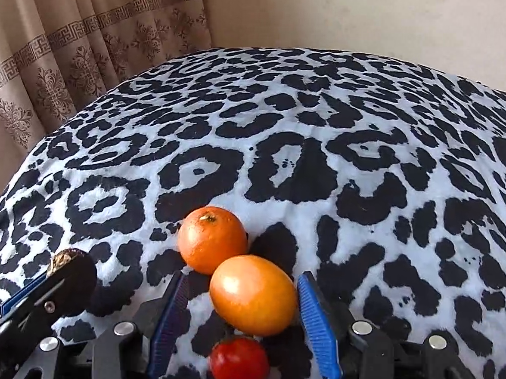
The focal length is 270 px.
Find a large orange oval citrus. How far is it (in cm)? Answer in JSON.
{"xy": [253, 294], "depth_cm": 11.3}
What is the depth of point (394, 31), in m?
0.59
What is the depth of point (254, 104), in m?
0.26
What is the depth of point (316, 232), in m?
0.16
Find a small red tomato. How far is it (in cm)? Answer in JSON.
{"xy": [239, 365], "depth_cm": 10.3}
